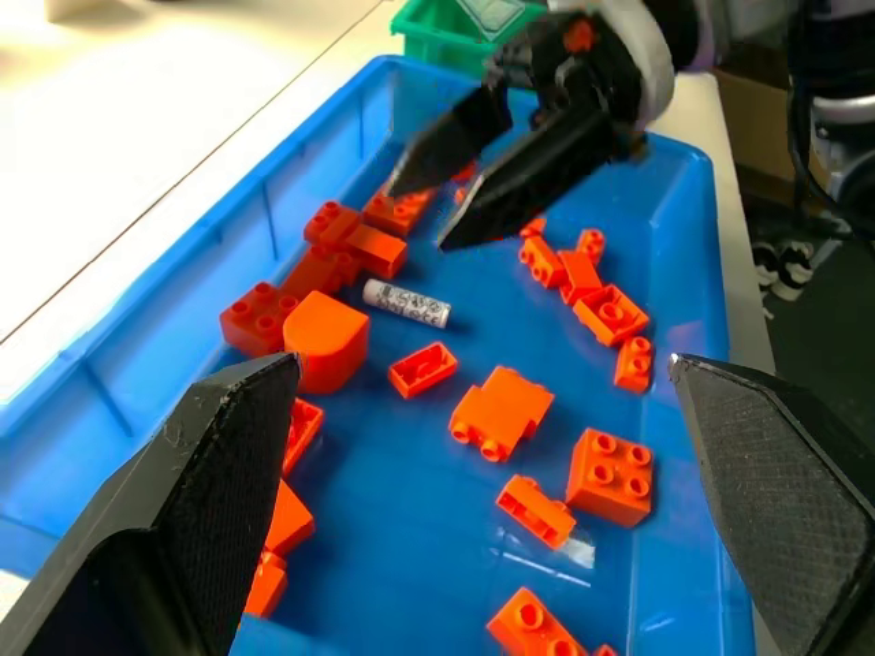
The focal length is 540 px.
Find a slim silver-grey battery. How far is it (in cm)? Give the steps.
Position in the image: (380, 294)
Edges: (364, 289), (447, 317)
Size in pixels = sqrt((447 - 364)**2 + (317 - 289)**2) = 88 px
Physical size ~ 4.3 cm
Depth = focal length * physical size / size in pixels = 540 * 4.3 / 88 = 26.4 cm
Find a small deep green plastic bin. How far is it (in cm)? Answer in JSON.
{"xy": [442, 37], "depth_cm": 35.2}
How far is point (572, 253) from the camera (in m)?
0.305
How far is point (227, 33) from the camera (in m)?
0.461
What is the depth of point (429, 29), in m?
0.355
